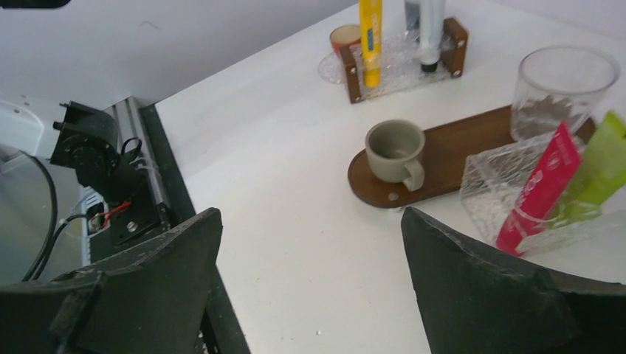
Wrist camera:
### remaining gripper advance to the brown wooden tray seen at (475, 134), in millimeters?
220 millimeters in the pointing direction.

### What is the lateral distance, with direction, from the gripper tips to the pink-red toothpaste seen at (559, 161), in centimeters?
It's 18.4 centimeters to the right.

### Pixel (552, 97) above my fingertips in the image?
Yes.

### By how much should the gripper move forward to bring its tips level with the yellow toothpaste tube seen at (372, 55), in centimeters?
Around 37.7 centimeters to go.

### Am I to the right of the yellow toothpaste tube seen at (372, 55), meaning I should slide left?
no

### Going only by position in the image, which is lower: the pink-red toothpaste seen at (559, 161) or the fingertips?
The fingertips are lower in the image.

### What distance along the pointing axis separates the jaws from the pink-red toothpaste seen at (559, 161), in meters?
0.076 meters ahead.

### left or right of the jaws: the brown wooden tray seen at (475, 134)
Going by the photo, right.

